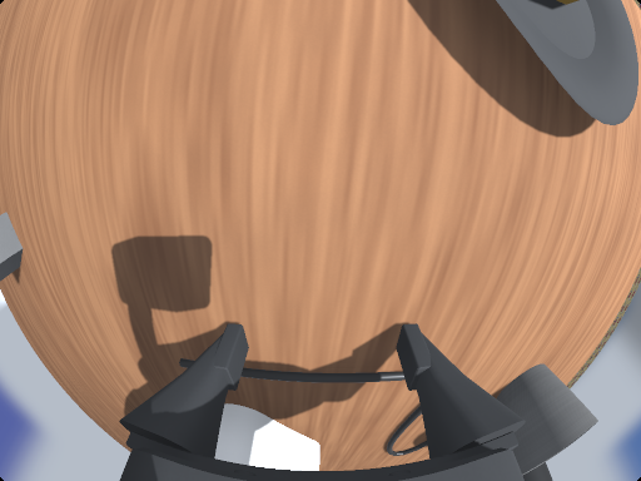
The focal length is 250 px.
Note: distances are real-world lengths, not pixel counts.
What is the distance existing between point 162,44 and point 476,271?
0.509 feet

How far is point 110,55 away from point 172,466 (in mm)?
139

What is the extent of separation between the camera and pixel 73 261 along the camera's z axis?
0.312 feet

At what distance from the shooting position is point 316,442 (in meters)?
0.16

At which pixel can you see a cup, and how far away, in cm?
(531, 406), 10.2 cm

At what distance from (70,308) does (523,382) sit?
1.150ft

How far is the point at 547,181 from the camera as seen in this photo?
0.07 metres

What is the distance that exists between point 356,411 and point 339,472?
0.357 feet

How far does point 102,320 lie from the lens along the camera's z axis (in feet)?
0.37

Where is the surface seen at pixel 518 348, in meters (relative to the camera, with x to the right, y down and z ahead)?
(0.132, 0.072, 0.116)

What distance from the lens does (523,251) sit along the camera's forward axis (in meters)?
0.09

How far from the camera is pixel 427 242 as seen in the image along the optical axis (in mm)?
87

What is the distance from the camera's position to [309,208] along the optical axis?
83mm

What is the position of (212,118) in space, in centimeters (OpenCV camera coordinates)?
(-3.6, -4.1, 7.0)

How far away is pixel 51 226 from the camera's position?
8.6 cm
